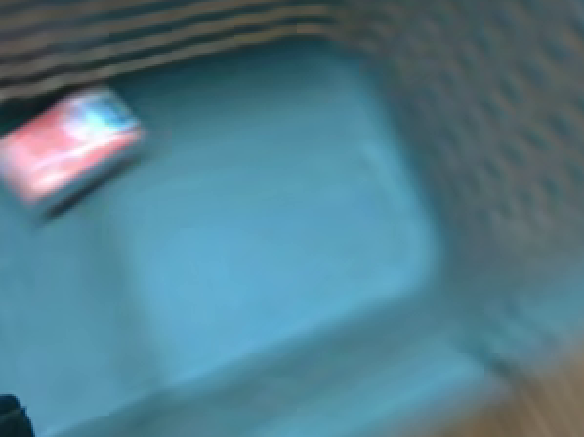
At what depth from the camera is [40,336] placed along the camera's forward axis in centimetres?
41.6

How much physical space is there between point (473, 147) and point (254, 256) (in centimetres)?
17.1

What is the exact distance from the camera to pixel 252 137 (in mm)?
482

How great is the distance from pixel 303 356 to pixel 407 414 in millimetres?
228

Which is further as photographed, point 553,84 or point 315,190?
point 315,190

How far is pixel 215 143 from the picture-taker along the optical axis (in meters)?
0.475

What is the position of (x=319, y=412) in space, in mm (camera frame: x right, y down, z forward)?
(9, 63, 206)

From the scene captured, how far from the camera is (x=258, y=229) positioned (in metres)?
0.463

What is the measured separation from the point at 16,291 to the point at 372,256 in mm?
239

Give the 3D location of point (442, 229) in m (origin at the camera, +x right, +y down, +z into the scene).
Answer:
(0.115, 0.008, 0.477)

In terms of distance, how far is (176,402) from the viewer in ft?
1.344

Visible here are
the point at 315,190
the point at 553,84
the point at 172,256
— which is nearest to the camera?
the point at 553,84

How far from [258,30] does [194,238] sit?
0.517ft

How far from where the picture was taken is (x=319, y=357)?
0.421 metres

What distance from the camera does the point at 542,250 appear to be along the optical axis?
0.373m

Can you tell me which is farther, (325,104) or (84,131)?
(325,104)

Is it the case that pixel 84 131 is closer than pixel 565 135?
No

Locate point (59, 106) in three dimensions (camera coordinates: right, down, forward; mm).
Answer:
(-160, -78, 459)

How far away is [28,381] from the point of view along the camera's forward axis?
406 mm

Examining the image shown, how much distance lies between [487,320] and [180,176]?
0.288 m

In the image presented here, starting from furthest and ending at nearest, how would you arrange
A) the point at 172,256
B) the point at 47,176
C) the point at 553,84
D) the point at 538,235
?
the point at 172,256, the point at 47,176, the point at 538,235, the point at 553,84

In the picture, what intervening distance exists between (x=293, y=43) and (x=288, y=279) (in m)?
0.183

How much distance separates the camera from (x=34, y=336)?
1.363 ft
